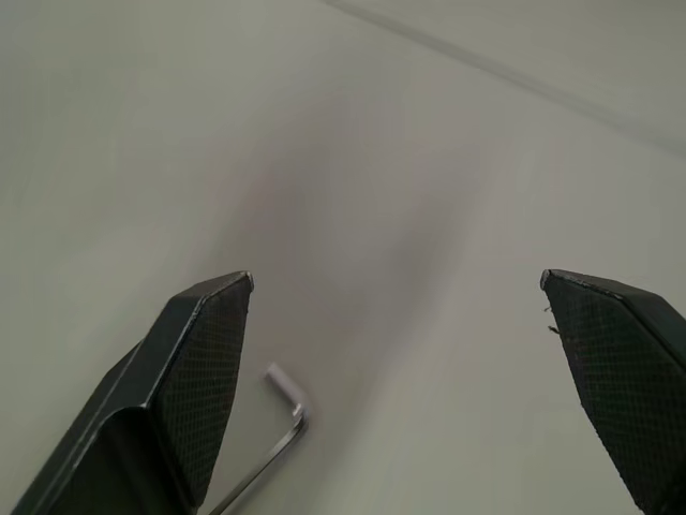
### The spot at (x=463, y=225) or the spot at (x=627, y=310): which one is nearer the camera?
spot at (x=627, y=310)

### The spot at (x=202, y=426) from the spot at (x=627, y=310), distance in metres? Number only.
0.074

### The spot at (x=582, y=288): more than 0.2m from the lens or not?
no

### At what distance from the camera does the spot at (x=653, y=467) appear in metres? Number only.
0.066

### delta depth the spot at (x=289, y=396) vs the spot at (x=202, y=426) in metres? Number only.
0.087

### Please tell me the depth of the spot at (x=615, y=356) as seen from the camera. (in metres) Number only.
0.075

